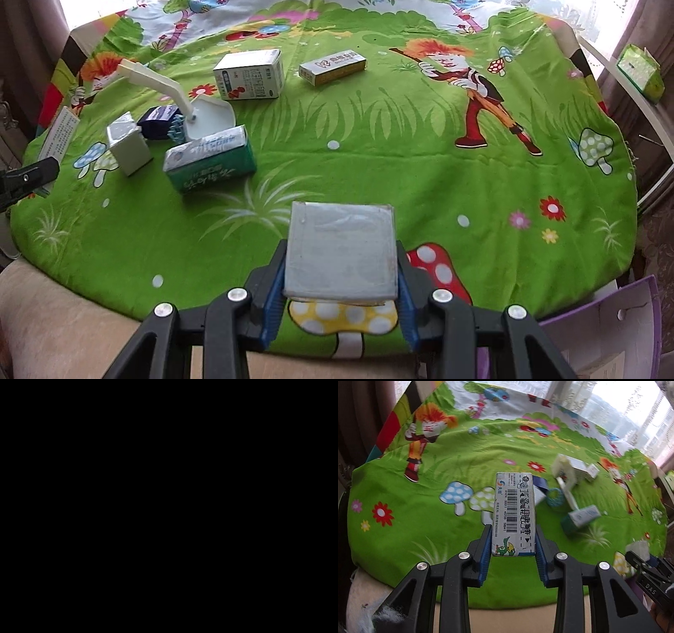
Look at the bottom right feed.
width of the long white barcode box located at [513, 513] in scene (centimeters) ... 3.1
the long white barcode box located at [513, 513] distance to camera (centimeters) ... 10.6
